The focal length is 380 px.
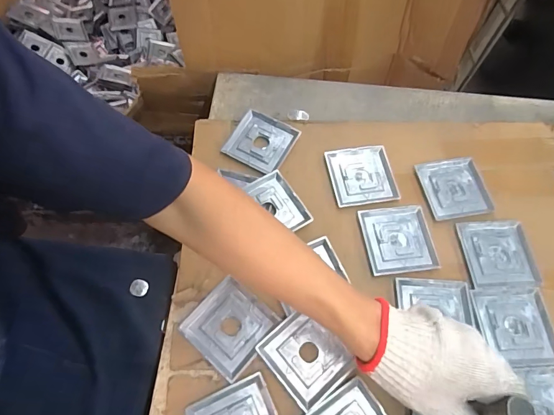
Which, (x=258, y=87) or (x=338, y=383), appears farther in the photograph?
(x=258, y=87)

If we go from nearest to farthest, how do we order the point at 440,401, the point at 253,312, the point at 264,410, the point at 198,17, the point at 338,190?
the point at 440,401 < the point at 264,410 < the point at 253,312 < the point at 338,190 < the point at 198,17

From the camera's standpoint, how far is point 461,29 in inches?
26.83

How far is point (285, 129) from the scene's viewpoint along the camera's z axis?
1.924 feet

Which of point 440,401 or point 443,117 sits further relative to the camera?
point 443,117

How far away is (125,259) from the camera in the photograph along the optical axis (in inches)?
20.66

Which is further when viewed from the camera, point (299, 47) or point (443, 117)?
point (299, 47)

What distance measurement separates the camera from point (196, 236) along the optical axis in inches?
13.12

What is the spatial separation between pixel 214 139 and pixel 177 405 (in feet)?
1.175

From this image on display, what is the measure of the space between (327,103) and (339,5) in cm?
20.6

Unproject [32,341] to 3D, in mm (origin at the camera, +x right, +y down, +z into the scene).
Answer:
(-260, 142, 399)

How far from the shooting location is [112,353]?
0.464 meters

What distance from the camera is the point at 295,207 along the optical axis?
1.724 ft

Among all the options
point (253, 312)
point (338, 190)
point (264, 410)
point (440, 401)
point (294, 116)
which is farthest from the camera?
point (294, 116)

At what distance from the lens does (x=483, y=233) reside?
1.738 ft

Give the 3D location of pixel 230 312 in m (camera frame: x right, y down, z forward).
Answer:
(-0.057, 0.128, 0.465)

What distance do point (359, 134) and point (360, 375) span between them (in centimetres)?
33.8

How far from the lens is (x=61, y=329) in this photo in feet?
1.423

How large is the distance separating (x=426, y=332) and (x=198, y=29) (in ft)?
2.052

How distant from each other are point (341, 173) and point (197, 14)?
39.6 centimetres

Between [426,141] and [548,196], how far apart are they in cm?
18.2

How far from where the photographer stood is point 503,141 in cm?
60.0

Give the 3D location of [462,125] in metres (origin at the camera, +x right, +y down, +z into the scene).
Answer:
(0.288, -0.129, 0.605)
